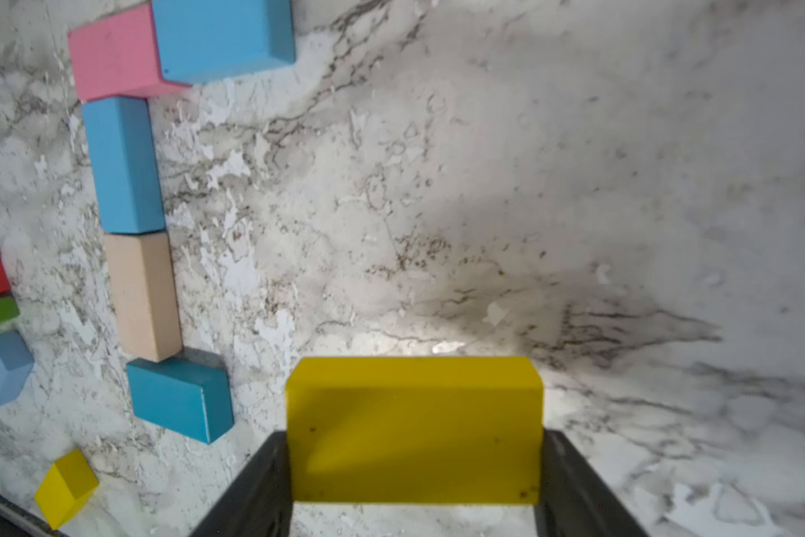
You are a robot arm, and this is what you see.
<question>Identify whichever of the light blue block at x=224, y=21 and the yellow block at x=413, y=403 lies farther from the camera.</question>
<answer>the light blue block</answer>
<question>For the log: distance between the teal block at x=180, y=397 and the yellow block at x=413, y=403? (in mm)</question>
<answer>153 millimeters</answer>
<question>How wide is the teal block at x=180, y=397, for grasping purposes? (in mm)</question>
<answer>33 millimeters</answer>
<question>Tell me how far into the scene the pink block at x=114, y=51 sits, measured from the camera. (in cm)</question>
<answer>16.0 centimeters</answer>
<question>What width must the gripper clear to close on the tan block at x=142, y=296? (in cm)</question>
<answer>3.3 centimeters</answer>
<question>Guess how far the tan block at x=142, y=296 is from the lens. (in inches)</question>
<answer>7.2 inches</answer>
